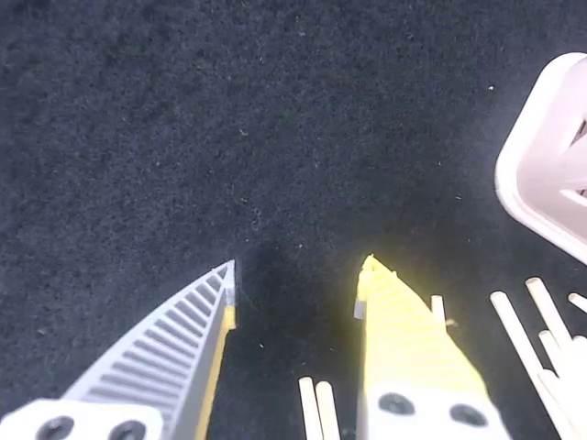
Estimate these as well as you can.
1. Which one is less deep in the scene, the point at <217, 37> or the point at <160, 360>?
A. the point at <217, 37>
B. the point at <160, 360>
B. the point at <160, 360>
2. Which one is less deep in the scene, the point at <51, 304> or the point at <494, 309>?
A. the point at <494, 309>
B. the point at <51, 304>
B. the point at <51, 304>
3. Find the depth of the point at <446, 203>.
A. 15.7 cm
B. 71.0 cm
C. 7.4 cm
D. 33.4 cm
A. 15.7 cm
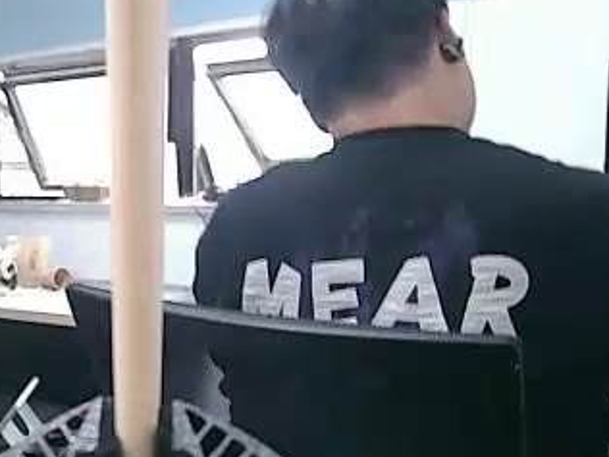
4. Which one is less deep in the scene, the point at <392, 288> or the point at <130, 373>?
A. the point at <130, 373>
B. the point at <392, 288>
A. the point at <130, 373>
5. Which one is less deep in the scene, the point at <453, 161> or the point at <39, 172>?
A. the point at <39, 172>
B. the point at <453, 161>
B. the point at <453, 161>
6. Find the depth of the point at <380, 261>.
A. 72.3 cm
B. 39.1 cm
A. 72.3 cm
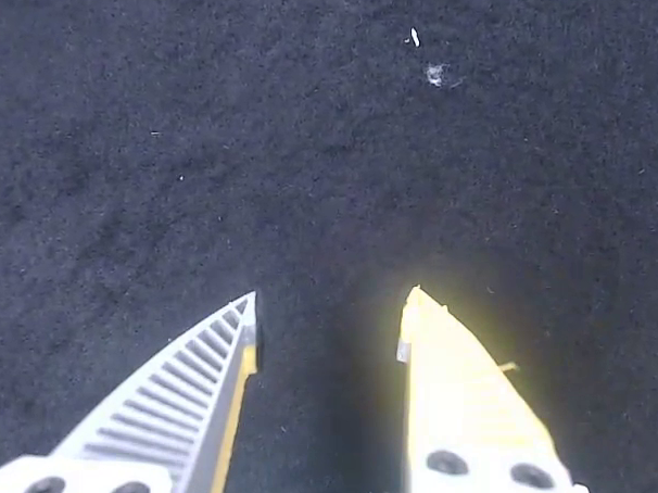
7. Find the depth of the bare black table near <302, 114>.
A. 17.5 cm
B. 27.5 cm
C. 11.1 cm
A. 17.5 cm
